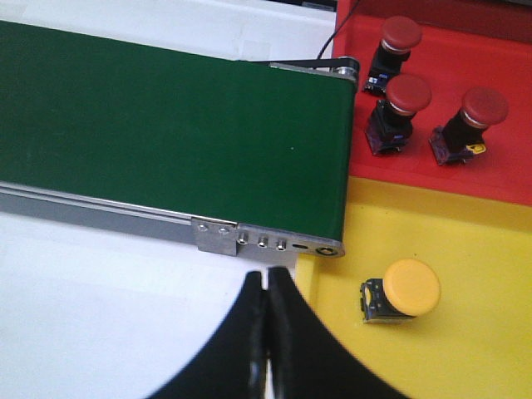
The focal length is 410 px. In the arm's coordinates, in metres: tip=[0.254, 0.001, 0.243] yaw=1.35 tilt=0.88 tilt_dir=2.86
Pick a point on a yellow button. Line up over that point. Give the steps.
Yellow button: pixel (411, 284)
Where the gripper would land: (252, 380)
Offset right in the image ≈ 0.103 m
Offset up in the image ≈ 0.050 m
Image right, in the arm's axes = (cos(yaw), sin(yaw)) = (cos(1.35), sin(1.35)) = (0.219, 0.976)
Image up, in the arm's axes = (-sin(yaw), cos(yaw)) = (-0.976, 0.219)
Move = offset right × image right + offset up × image up = 0.103 × (0.219, 0.976) + 0.050 × (-0.976, 0.219) = (-0.026, 0.111) m
Goal = tip + move = (0.254, 0.001) + (-0.026, 0.111) = (0.228, 0.112) m
Length of the move = √((-0.026)² + 0.111²) = 0.114 m
Lined up before moving (within 0.02 m)? 0.114 ≥ 0.02, so no
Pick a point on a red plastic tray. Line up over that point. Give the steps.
Red plastic tray: pixel (457, 61)
Where the gripper would land: (252, 380)
Offset right in the image ≈ 0.230 m
Offset up in the image ≈ 0.323 m
Image right, in the arm's axes = (cos(yaw), sin(yaw)) = (cos(1.35), sin(1.35)) = (0.219, 0.976)
Image up, in the arm's axes = (-sin(yaw), cos(yaw)) = (-0.976, 0.219)
Move = offset right × image right + offset up × image up = 0.230 × (0.219, 0.976) + 0.323 × (-0.976, 0.219) = (-0.265, 0.295) m
Goal = tip + move = (0.254, 0.001) + (-0.265, 0.295) = (-0.011, 0.296) m
Length of the move = √((-0.265)² + 0.295²) = 0.397 m
Lined up before moving (within 0.02 m)? 0.397 ≥ 0.02, so no
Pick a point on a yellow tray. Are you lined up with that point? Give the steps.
Yellow tray: pixel (468, 349)
Where the gripper would land: (252, 380)
Offset right in the image ≈ 0.172 m
Offset up in the image ≈ 0.021 m
Image right, in the arm's axes = (cos(yaw), sin(yaw)) = (cos(1.35), sin(1.35)) = (0.219, 0.976)
Image up, in the arm's axes = (-sin(yaw), cos(yaw)) = (-0.976, 0.219)
Move = offset right × image right + offset up × image up = 0.172 × (0.219, 0.976) + 0.021 × (-0.976, 0.219) = (0.017, 0.172) m
Goal = tip + move = (0.254, 0.001) + (0.017, 0.172) = (0.271, 0.173) m
Length of the move = √(0.017² + 0.172²) = 0.173 m
Lined up (within 0.02 m)? 0.173 ≥ 0.02, so no
